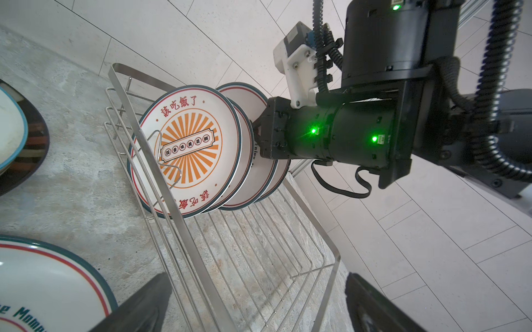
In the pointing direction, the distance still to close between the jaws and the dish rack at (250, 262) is nineteen centimetres.
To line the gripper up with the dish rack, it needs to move one centimetre to the left.
